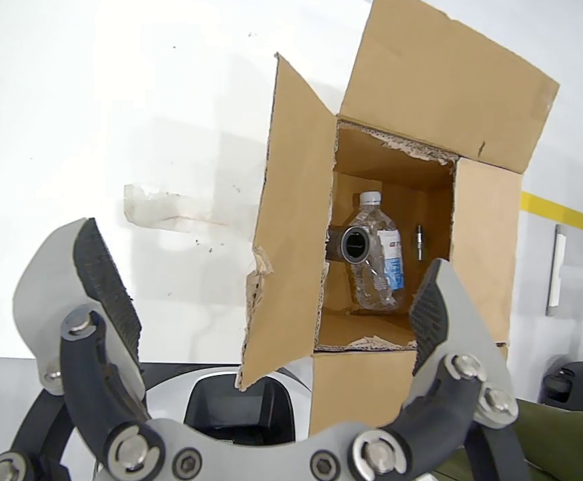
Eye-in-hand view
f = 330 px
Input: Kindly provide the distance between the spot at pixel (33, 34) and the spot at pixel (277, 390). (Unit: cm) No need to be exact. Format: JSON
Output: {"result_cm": 86}
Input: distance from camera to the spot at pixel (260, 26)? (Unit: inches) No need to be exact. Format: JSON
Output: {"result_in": 18}
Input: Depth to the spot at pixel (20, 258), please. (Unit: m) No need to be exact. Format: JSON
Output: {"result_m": 0.32}
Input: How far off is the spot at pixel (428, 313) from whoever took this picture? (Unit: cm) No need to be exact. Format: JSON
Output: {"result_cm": 11}
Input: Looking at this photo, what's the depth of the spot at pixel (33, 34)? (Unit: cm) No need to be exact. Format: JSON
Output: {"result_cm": 32}
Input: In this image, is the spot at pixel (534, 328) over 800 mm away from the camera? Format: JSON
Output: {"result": true}
